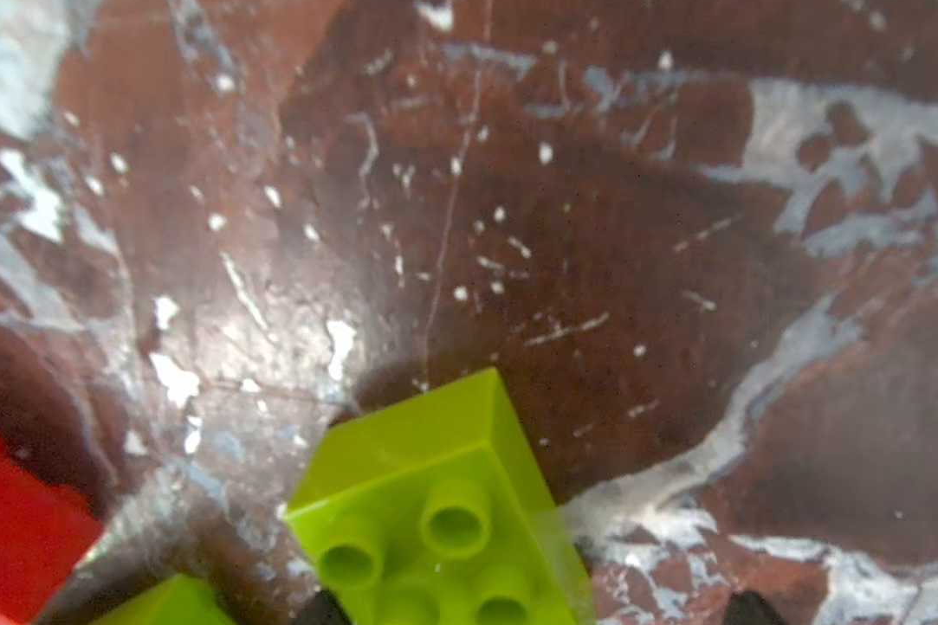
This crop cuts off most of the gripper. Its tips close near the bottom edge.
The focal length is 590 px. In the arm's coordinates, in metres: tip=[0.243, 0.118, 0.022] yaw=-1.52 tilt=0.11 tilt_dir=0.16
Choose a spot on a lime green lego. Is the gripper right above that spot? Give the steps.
Lime green lego: pixel (426, 525)
Spot straight below the gripper: (522, 618)
Gap right in the image ~ -0.013 m
Gap up in the image ~ 0.024 m
Image right, in the arm's axes = (cos(yaw), sin(yaw)) = (cos(-1.52), sin(-1.52)) = (0.051, -0.999)
Image up, in the arm's axes = (-sin(yaw), cos(yaw)) = (0.999, 0.051)
Move = gap right * image right + gap up * image up = -0.013 * (0.051, -0.999) + 0.024 * (0.999, 0.051) = (0.023, 0.014) m
Target = tip + move = (0.243, 0.118) + (0.023, 0.014) = (0.266, 0.132) m
Distance to move = sqrt(0.023**2 + 0.014**2) = 0.027 m
Lined up (within 0.02 m)? 0.027 >= 0.02, so no
